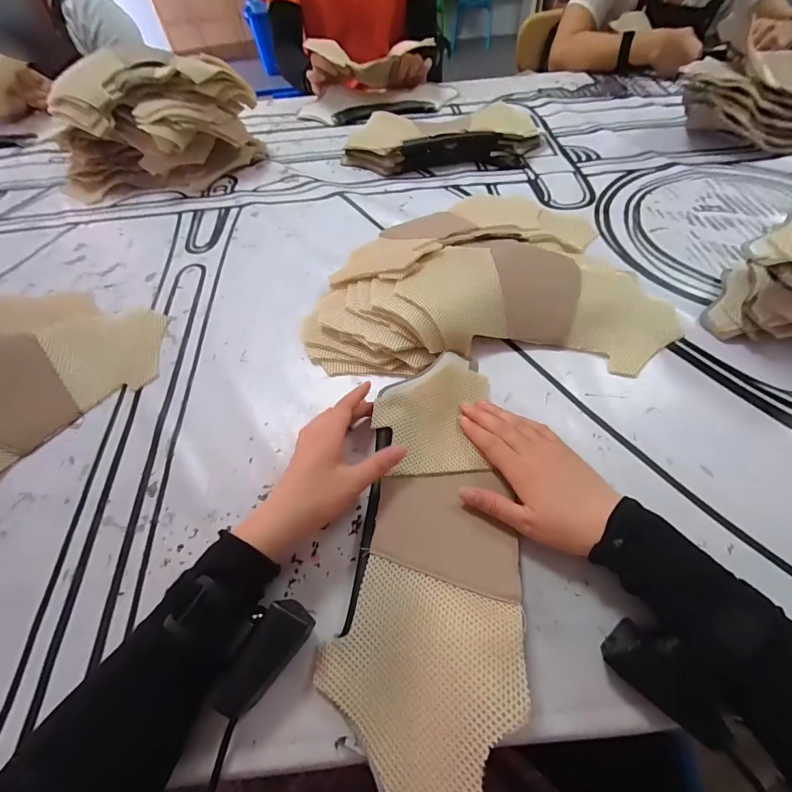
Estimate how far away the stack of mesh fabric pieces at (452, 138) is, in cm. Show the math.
Edges: (344, 146), (540, 134)
Real span ≈ 36.6 cm
Span in pixels = √((540 − 344)² + (146 − 134)²) = 196 px
Focal length ≈ 370 px
Distance from the camera = focal length × real span / span in pixels = 370 × 36.6 / 196 = 69.1 cm
